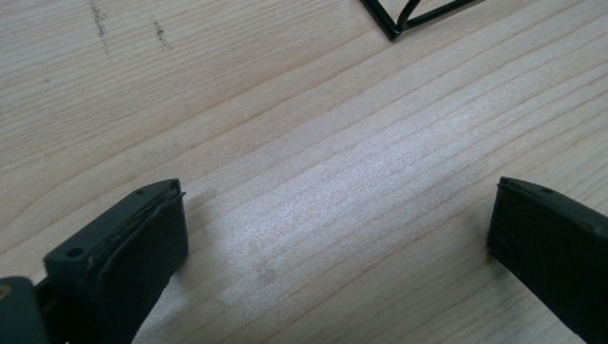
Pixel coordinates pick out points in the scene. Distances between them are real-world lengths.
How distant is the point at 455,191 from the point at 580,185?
4.2 cm

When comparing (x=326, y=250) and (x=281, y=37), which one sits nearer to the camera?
(x=326, y=250)

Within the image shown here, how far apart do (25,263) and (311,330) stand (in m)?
0.093

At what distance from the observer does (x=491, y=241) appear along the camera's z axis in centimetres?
9.3

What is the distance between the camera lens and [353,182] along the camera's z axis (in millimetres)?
105

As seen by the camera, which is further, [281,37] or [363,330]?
[281,37]

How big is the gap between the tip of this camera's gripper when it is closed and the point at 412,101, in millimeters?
45

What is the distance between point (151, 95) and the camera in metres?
0.116

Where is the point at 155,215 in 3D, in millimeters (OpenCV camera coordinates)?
(-35, 10, 72)

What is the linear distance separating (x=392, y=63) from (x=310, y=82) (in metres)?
0.032

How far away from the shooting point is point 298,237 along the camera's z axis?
10.0 centimetres

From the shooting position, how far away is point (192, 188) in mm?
105

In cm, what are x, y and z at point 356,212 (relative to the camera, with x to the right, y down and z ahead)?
(1.7, 1.3, 10.2)

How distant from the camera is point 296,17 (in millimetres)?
126

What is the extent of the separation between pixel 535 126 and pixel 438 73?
0.039 meters

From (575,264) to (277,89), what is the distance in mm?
97

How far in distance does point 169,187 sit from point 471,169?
0.095m

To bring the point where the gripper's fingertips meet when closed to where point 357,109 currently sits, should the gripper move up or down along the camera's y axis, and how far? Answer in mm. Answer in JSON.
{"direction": "up", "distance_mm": 30}

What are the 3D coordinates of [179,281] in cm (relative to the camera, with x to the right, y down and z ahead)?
(-3.9, 3.4, 9.7)

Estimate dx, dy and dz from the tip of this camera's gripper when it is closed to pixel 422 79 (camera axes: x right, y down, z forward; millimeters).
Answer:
(35, -42, 3)

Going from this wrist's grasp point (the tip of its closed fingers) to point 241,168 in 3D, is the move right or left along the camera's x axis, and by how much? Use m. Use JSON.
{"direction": "left", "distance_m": 0.031}

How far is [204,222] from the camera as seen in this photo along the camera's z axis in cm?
10.2

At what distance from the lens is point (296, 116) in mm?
113

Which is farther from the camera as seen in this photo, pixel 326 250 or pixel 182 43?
pixel 182 43

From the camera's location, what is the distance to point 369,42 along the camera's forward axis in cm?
12.2
